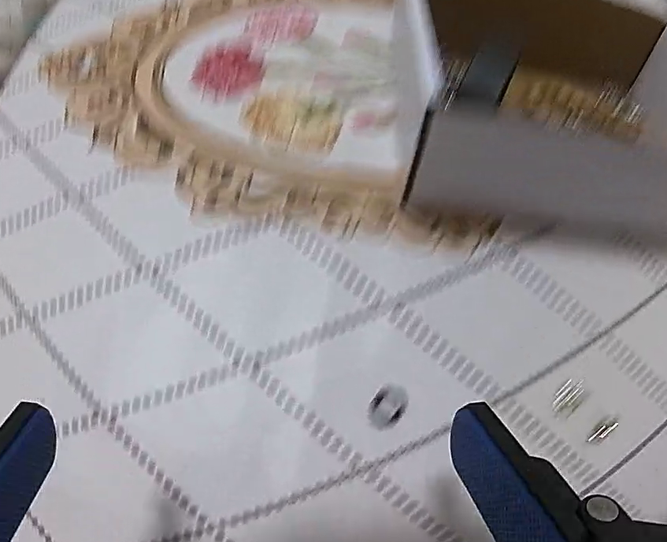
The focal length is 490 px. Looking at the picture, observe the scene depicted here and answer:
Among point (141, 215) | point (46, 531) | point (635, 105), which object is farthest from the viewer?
point (635, 105)

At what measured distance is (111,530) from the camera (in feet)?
0.513

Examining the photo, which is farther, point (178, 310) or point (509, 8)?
point (509, 8)

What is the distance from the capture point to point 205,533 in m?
0.161

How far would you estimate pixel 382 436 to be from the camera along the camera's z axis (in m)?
0.182

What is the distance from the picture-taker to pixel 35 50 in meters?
0.271

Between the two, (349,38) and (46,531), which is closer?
(46,531)

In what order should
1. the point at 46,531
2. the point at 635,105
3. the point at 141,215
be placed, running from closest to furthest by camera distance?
1. the point at 46,531
2. the point at 141,215
3. the point at 635,105

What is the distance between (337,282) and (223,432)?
0.258ft

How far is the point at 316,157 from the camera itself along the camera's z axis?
0.236m

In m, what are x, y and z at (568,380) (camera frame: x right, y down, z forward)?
(0.107, 0.048, 0.195)

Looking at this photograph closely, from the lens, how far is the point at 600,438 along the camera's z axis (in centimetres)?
18.5

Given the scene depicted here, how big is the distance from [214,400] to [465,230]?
136 mm

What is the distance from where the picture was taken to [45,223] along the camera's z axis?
0.696ft

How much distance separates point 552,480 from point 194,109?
0.241 metres

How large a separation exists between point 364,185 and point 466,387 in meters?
0.105

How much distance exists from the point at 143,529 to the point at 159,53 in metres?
0.266

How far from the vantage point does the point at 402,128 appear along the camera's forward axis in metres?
0.233

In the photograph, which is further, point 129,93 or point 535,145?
point 129,93

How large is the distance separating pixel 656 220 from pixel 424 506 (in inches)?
7.17

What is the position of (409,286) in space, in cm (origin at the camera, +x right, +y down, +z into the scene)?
(3.3, 0.7, 21.0)

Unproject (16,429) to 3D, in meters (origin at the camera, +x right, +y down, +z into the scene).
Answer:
(-0.066, 0.035, 0.082)

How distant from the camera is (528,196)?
8.22 inches
